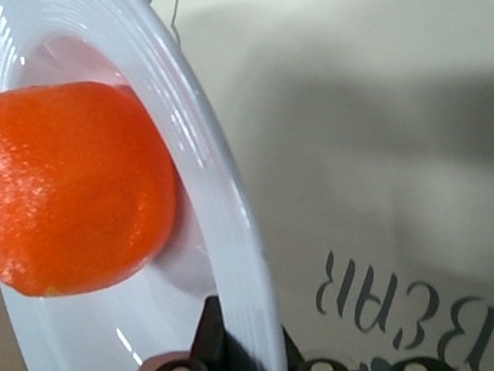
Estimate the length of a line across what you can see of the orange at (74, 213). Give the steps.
Actual span ≈ 6.7 cm
Edges: (59, 85), (84, 293)
Apparent span = √((84 − 59)² + (293 − 85)²) = 209 px
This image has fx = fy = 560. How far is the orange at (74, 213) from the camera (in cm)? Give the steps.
Distance from the camera = focal length × actual span / apparent span = 560 × 6.7 / 209 = 18.0 cm
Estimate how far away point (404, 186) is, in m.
0.211
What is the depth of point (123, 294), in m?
0.228
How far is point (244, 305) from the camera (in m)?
0.124
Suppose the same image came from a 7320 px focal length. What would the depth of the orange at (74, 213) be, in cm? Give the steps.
Distance from the camera = focal length × actual span / apparent span = 7320 × 6.7 / 209 = 234.7 cm
